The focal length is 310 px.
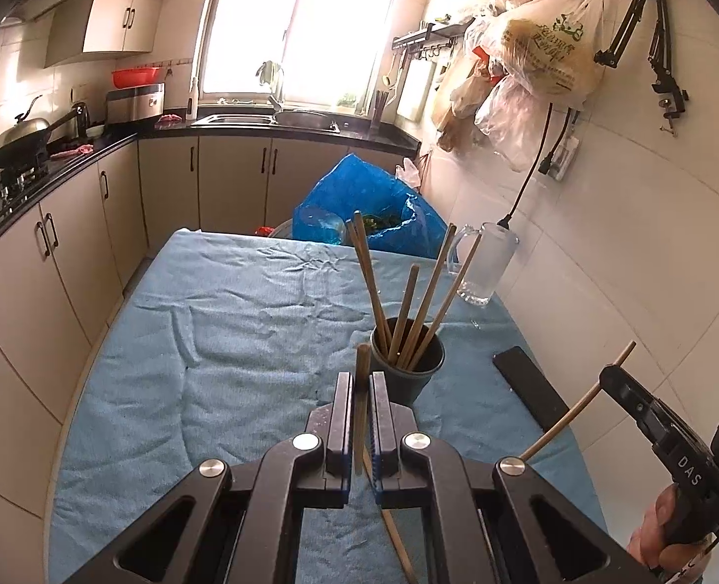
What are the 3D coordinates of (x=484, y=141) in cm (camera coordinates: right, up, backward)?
(40.6, 49.7, -85.2)

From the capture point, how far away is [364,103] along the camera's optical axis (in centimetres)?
171.8

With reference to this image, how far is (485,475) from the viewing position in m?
0.064

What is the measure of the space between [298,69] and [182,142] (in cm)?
91.5

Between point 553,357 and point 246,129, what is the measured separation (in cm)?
145.8

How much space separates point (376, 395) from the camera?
0.103 m

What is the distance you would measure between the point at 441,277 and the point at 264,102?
68.19 inches

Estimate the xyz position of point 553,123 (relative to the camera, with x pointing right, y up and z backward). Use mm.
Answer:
(470, 416, -548)

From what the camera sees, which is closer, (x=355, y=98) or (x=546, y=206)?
(x=546, y=206)

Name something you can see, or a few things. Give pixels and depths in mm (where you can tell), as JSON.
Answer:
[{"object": "blue cloth", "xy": [245, 318], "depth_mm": 422}, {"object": "cup", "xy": [408, 362]}, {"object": "chopstick", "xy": [360, 407]}]

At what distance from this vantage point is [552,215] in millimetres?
598

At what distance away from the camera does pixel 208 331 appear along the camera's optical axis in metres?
0.385

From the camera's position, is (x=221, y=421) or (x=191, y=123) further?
(x=191, y=123)

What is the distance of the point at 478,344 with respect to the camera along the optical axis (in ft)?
1.610

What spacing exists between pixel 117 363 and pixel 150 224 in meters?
1.476

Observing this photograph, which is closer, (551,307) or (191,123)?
(551,307)

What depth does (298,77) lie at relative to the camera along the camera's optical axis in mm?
1580

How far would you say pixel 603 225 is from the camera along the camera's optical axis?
0.454 meters
